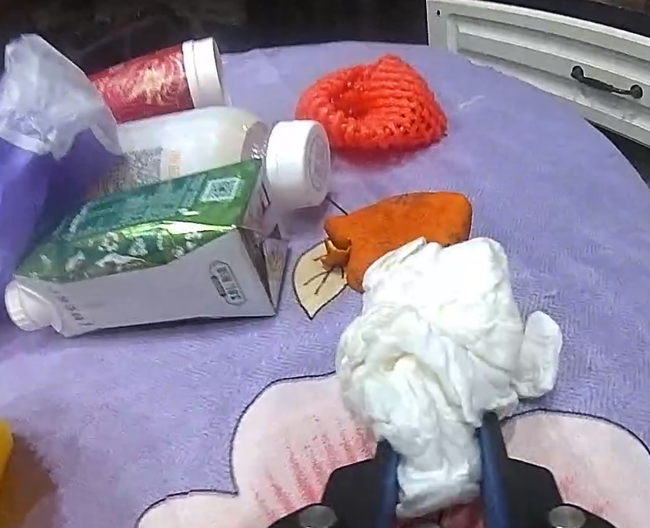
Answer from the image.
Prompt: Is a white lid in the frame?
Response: yes

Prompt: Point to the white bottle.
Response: (224, 142)

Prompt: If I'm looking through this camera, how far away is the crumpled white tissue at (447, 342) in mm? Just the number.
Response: 112

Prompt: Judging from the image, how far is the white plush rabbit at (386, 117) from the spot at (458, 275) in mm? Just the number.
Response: not found

